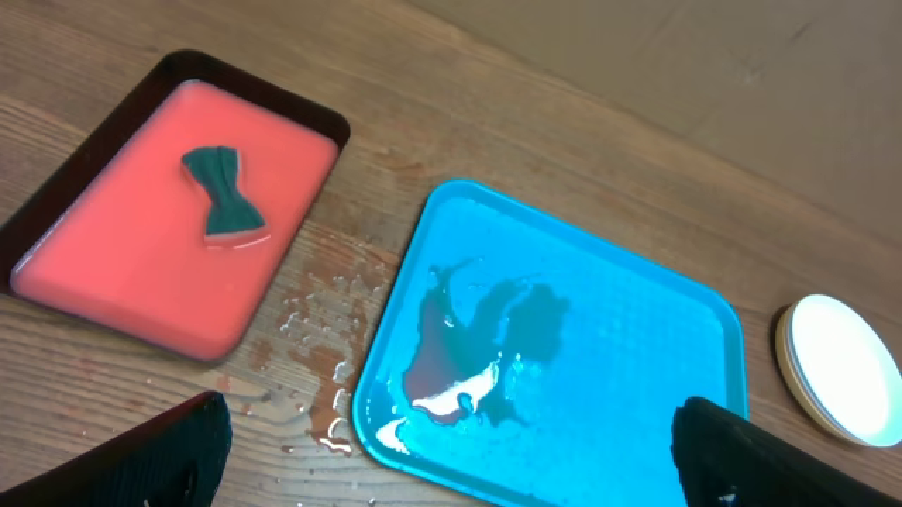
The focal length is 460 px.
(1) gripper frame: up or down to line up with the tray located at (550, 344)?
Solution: down
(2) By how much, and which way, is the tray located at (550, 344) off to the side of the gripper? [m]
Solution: right: 0.101 meters
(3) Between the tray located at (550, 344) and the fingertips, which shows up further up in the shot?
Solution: the tray located at (550, 344)
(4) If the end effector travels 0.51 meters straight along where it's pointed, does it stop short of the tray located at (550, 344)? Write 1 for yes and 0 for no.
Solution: 0
